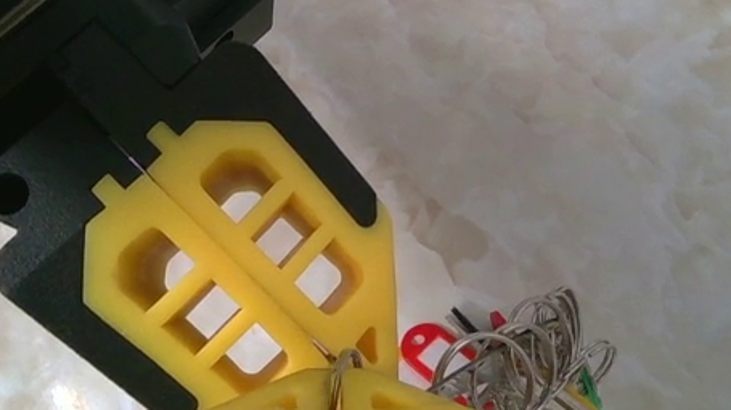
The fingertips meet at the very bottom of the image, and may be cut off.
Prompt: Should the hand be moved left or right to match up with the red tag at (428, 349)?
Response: right

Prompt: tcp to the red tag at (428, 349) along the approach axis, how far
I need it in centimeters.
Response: roughly 14.5 centimeters

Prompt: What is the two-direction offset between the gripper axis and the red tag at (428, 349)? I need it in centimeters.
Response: right by 4.1 centimeters, down by 12.3 centimeters

